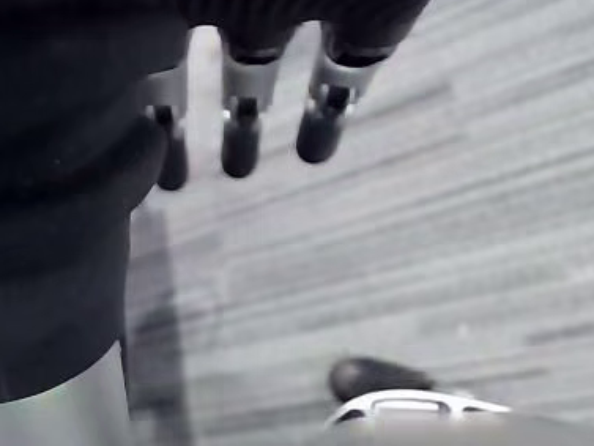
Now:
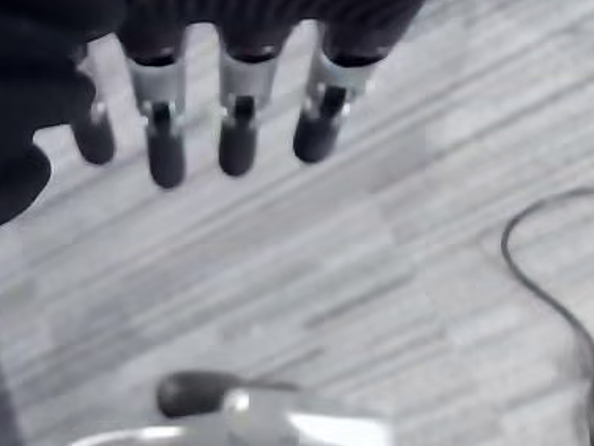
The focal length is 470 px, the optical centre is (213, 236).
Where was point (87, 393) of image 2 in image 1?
[258, 352]
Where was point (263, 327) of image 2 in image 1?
[473, 329]
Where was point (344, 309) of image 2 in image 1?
[583, 331]
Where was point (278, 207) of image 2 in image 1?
[518, 199]
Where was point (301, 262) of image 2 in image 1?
[537, 267]
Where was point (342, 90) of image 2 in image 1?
on the gripper
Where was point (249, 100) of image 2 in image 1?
on the gripper
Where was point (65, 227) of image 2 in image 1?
[262, 183]
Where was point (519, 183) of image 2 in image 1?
out of view
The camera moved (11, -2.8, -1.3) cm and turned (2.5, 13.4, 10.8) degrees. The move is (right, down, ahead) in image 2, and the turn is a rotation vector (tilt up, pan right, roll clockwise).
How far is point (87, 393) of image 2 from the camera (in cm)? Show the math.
Same point in image 1: (258, 352)
Lens distortion: small
Corrected for the turn = (258, 352) rotated by (-2.5, -13.4, -10.8) degrees = (171, 374)
Shift in x = 171 − 87 = 84 px
Pixels from centre = 171 − 213 = -42 px
Depth = (focal length × move right − pixels from centre × move ahead) ÷ shift = (470 × 11 − (-42) × (-1.3)) ÷ 84 = (5170 − 54.6) ÷ 84 = 5115.4 ÷ 84 = 60.9 cm
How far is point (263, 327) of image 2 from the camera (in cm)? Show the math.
Same point in image 1: (473, 329)
Lens distortion: small
Corrected for the turn = (473, 329) rotated by (-2.5, -13.4, -10.8) degrees = (359, 304)
Shift in x = 359 − 263 = 96 px
Pixels from centre = 359 − 213 = 146 px
Depth = (focal length × move right − pixels from centre × move ahead) ÷ shift = (470 × 11 − 146 × (-1.3)) ÷ 96 = (5170 − (-189.8)) ÷ 96 = 5359.8 ÷ 96 = 55.8 cm
